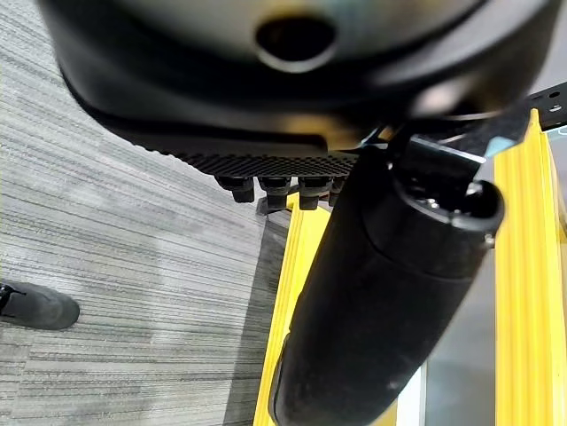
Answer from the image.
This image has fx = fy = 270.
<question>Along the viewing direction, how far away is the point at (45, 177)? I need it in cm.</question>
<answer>47.5 cm.</answer>
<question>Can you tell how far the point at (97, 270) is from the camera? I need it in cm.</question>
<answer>I'd estimate 50.7 cm.</answer>
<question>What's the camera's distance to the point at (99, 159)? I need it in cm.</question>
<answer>Looks like 52.6 cm.</answer>
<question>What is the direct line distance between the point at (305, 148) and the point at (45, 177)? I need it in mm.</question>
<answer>Straight line: 612 mm.</answer>
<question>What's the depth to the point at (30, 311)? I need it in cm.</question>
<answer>The point at (30, 311) sits about 42.8 cm away.</answer>
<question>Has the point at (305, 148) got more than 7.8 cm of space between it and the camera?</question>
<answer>No.</answer>
